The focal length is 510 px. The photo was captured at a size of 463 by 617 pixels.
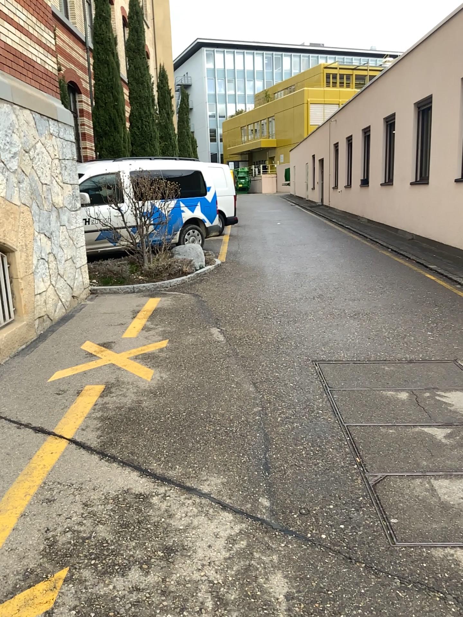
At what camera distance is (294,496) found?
252 centimetres

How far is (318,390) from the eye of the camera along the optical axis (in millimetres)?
3791

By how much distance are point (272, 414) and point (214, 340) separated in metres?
1.64

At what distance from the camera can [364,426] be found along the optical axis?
3211 millimetres

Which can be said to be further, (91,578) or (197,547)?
(197,547)

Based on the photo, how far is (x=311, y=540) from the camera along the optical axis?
222 cm

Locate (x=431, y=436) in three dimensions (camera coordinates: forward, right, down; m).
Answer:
(3.09, 1.21, 0.81)

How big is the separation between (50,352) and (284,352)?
2.11m

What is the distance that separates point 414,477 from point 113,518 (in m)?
1.53

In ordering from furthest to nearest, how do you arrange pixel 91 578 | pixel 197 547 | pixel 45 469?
pixel 45 469
pixel 197 547
pixel 91 578

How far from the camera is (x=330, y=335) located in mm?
4996

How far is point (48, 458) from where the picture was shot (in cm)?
287

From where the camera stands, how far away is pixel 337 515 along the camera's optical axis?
238 centimetres

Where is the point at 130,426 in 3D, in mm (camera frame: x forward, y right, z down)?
(3230, -630, 786)

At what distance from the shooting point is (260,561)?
2.09m

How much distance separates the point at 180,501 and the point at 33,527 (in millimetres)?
664

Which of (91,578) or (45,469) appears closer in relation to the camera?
(91,578)

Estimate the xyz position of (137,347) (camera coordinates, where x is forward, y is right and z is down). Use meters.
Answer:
(4.72, -0.85, 0.42)

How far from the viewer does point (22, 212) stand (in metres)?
4.78

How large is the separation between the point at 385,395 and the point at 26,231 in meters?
3.51

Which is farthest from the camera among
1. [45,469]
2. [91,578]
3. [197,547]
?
[45,469]

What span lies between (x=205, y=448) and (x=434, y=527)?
4.16 ft
